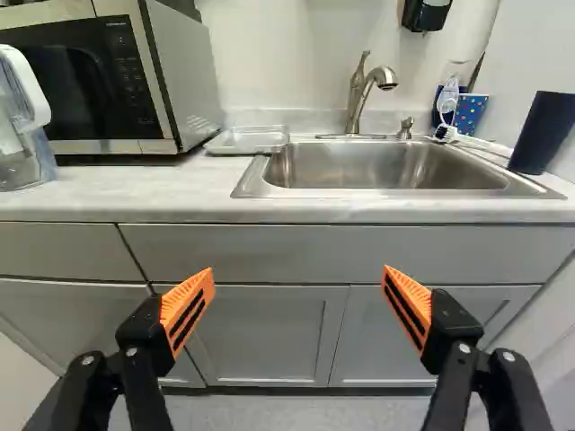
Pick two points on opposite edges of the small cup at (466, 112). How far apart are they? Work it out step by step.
Actual size ≈ 8.1 cm
Edges: (456, 110), (482, 116)
Apparent size = √((482 - 456)² + (116 - 110)²) = 27 px
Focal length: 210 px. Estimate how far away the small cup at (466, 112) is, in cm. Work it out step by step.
Distance = focal length × actual size / apparent size = 210 × 8.1 / 27 = 63.0 cm
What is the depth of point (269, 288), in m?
0.468
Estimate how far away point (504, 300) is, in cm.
47.9
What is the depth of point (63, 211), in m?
0.382
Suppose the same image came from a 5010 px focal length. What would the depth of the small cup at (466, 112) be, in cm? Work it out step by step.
Distance = focal length × actual size / apparent size = 5010 × 8.1 / 27 = 1503.0 cm
